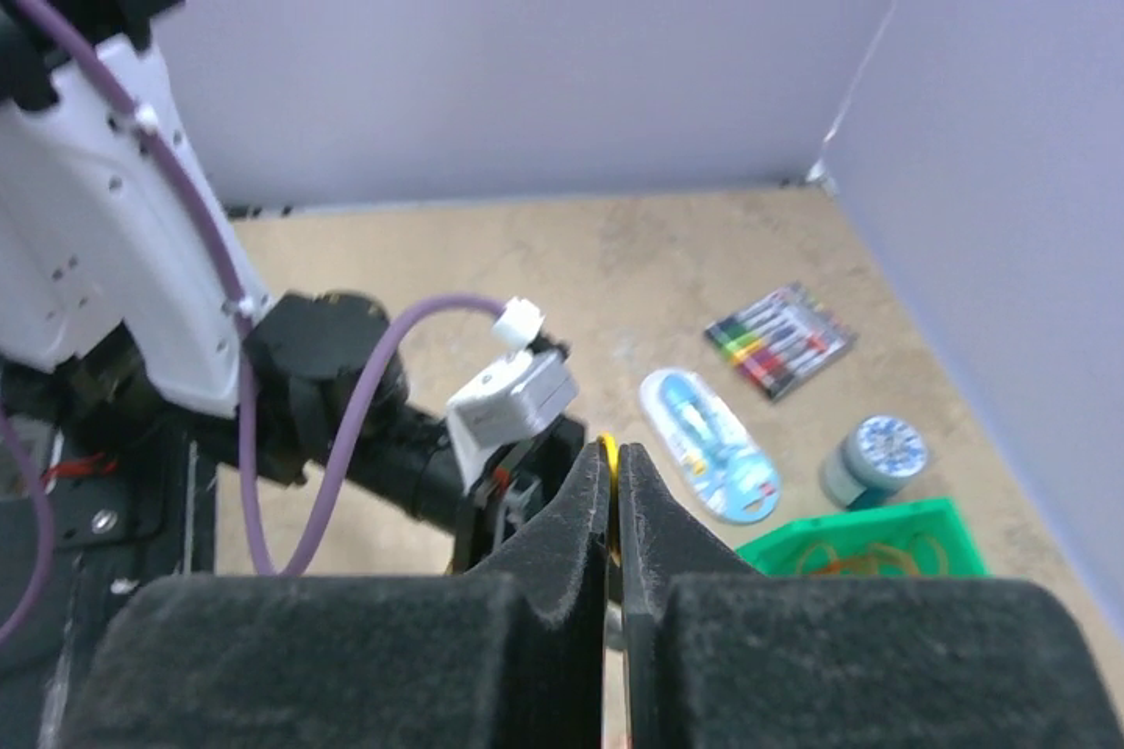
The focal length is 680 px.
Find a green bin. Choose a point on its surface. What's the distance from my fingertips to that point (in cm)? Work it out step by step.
Where the fingertips would meet: at (614, 455), depth ≈ 15.0 cm
Green bin: at (918, 529), depth ≈ 53.7 cm
Forward = object depth − fingertip depth = 53.7 − 15.0 = 38.7 cm
Right of the fingertips ≈ 23.8 cm
Down from the fingertips ≈ 9.9 cm
Distance = √(forward² + right² + down²) = √(38.7² + 23.8² + 9.9²) = 46.5 cm
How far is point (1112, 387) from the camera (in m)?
0.568
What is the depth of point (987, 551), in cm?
60.9
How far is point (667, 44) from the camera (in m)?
0.713
